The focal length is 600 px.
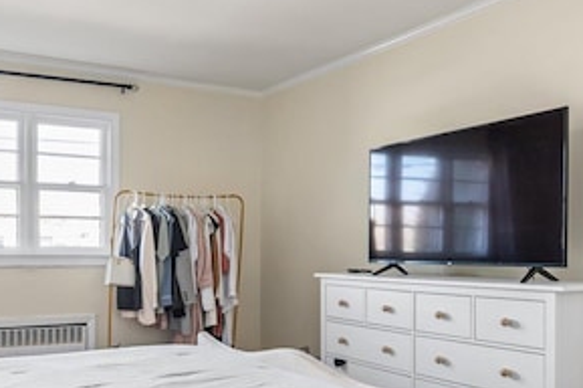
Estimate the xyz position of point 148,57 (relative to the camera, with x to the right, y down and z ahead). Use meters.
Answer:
(-1.02, -0.95, 4.23)

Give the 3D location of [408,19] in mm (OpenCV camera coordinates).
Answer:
(629, -988, 3828)

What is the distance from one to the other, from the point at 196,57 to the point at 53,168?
1296 millimetres

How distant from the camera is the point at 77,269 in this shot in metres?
4.17

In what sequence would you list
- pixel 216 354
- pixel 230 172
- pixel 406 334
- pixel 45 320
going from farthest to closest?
pixel 230 172 → pixel 45 320 → pixel 406 334 → pixel 216 354

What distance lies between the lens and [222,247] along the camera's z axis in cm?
441

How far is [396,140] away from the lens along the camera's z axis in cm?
413

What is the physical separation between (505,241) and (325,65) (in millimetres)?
2067

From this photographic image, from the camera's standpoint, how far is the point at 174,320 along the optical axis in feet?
14.0

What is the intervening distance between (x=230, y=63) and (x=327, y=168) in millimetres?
1040

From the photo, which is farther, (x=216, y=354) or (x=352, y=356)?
(x=352, y=356)

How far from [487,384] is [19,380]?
6.79ft

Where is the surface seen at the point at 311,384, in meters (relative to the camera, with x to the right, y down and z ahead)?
(0.06, 0.67, 2.10)

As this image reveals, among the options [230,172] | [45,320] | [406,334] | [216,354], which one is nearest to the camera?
[216,354]

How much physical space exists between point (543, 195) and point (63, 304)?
3017 mm

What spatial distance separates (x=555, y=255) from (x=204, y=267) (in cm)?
220

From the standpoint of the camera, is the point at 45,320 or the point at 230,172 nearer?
the point at 45,320

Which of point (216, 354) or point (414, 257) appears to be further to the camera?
point (414, 257)

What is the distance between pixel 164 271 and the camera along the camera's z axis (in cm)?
412

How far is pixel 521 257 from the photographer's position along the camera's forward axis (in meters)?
3.04

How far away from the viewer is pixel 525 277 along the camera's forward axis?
10.0 feet

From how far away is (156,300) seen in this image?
160 inches

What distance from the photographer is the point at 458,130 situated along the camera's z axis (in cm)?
344
